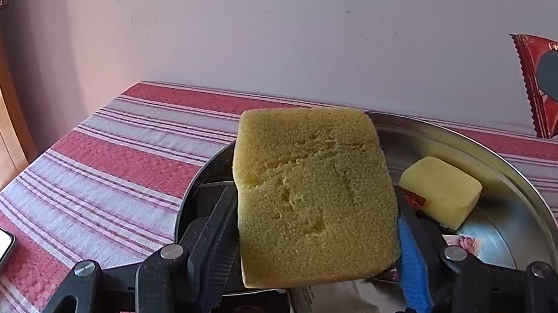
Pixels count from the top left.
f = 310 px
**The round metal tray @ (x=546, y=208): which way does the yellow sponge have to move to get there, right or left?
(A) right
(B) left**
(A) right

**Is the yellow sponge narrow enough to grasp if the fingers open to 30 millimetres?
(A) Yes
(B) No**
(B) No

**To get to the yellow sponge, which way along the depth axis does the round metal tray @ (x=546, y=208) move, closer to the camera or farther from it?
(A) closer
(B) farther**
(A) closer

